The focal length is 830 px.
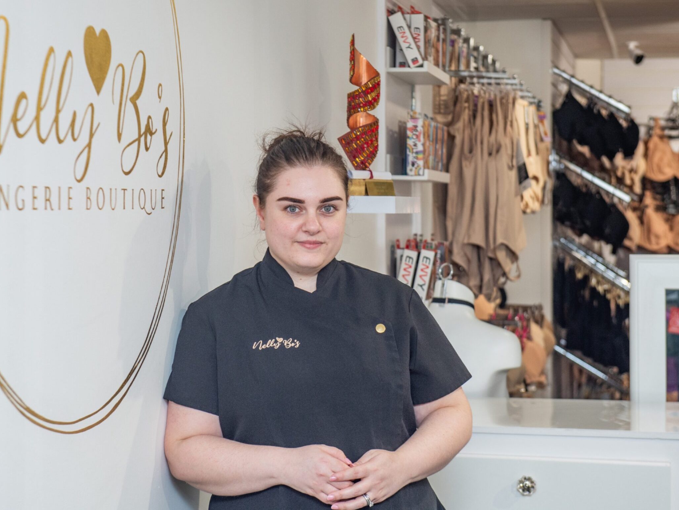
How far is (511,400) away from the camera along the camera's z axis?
266 cm

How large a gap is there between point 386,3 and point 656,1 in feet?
8.25

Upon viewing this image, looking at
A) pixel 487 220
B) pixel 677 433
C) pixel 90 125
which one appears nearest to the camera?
pixel 90 125

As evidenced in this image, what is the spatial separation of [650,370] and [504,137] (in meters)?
2.51

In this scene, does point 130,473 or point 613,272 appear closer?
point 130,473

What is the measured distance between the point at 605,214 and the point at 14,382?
5184 millimetres

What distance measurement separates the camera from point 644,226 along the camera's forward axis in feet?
20.4

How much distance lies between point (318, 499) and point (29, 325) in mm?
653

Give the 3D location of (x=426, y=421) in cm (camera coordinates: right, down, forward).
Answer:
(18, 33, 167)

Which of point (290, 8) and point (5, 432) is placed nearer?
point (5, 432)

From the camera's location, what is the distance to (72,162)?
3.96ft

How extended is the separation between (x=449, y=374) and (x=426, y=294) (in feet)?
5.09

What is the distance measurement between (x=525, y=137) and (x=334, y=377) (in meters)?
3.84

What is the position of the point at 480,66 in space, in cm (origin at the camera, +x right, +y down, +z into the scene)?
(80, -107, 471)

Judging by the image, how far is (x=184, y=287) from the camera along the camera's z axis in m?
1.69

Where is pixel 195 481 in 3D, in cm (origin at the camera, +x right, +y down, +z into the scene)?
(-27, 42, 152)

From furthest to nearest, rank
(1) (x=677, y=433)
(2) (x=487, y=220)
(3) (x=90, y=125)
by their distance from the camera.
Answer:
(2) (x=487, y=220)
(1) (x=677, y=433)
(3) (x=90, y=125)

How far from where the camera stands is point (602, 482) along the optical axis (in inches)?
85.2

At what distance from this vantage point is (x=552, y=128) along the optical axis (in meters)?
6.10

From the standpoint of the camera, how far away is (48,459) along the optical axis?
1146mm

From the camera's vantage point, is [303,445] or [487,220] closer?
[303,445]

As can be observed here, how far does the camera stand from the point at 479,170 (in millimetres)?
4810

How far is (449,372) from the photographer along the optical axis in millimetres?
1732
